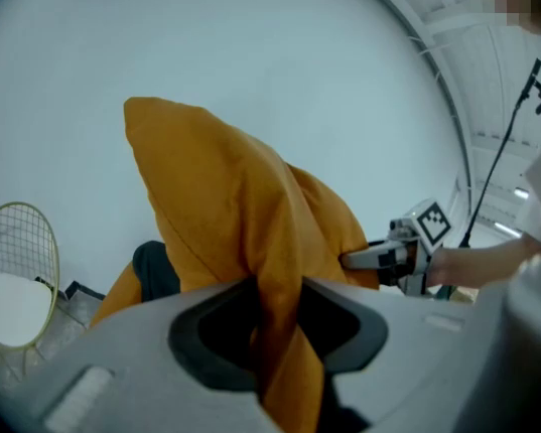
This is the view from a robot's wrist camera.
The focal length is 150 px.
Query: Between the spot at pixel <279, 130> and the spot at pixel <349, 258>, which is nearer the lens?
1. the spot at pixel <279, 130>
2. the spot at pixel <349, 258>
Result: 2
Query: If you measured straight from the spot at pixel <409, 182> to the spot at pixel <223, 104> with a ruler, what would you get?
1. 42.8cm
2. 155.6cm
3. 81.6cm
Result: 2
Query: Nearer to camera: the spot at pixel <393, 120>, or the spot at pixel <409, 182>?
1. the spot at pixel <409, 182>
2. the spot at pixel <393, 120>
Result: 2
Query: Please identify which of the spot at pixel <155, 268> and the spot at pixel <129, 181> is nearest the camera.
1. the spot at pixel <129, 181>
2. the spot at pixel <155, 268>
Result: 1
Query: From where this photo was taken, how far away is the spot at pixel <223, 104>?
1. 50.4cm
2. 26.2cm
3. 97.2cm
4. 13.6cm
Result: 1
